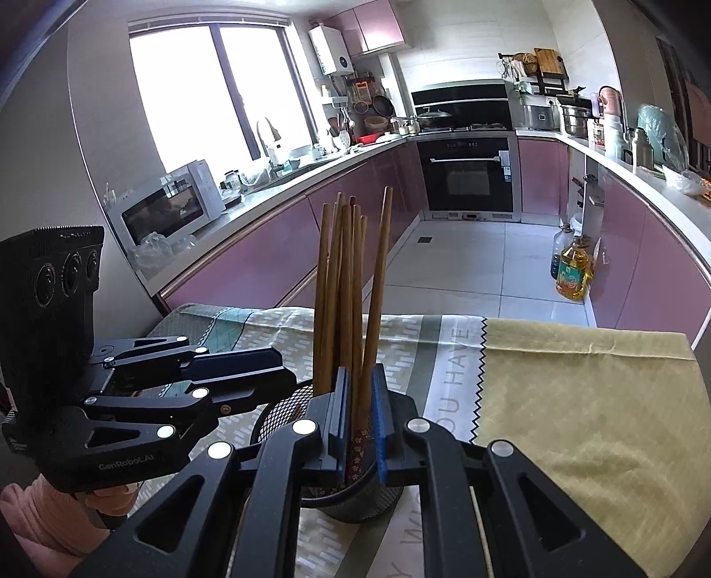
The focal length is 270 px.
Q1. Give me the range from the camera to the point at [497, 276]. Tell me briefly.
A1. It's about 59.5 in away.

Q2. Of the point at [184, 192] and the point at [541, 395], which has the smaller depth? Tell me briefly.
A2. The point at [541, 395] is closer to the camera.

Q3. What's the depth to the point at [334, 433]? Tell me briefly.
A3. Approximately 3.1 in.

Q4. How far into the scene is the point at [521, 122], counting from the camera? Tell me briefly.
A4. Roughly 65.4 in from the viewpoint.

